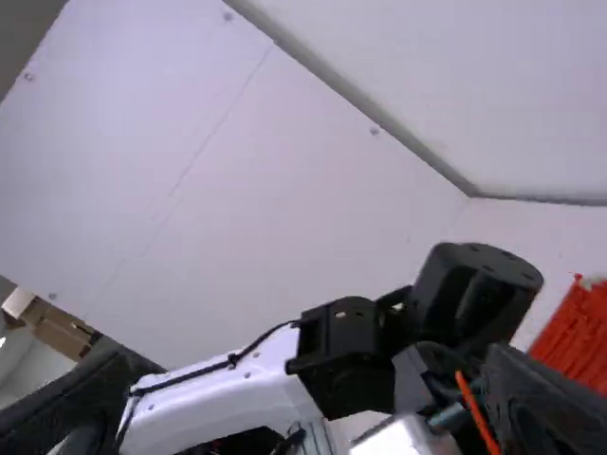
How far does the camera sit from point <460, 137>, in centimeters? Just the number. 75.0
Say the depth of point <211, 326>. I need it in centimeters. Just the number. 88.6
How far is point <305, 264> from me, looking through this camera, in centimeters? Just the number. 90.1
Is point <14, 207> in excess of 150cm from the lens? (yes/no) no
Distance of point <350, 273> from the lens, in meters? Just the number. 0.919
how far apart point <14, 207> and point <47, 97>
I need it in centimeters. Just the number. 24.7
